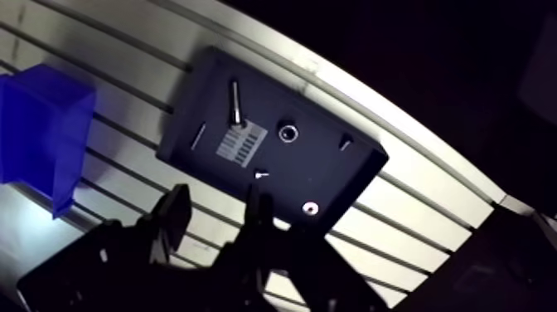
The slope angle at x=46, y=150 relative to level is 2°.
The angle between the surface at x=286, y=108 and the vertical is 90°.
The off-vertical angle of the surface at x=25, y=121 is 6°.
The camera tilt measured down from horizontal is 63°.
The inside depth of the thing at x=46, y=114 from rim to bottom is 6.8 cm.
